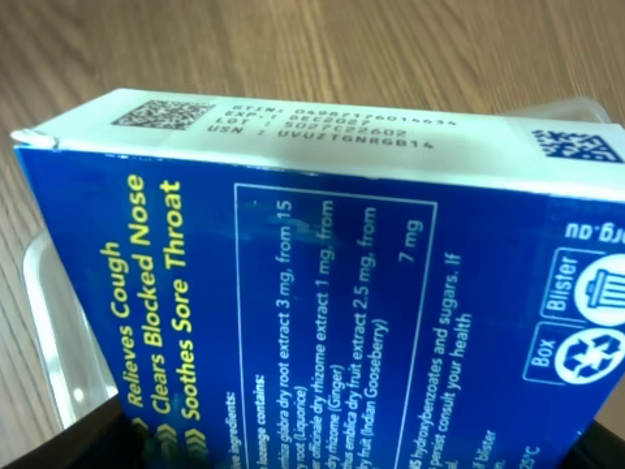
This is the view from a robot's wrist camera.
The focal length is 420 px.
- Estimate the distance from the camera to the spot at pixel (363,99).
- ~0.322 m
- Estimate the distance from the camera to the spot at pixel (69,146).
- ~0.049 m
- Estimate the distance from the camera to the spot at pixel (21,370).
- ~0.265 m
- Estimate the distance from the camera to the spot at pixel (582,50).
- ~0.365 m
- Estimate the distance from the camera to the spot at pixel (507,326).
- ~0.052 m
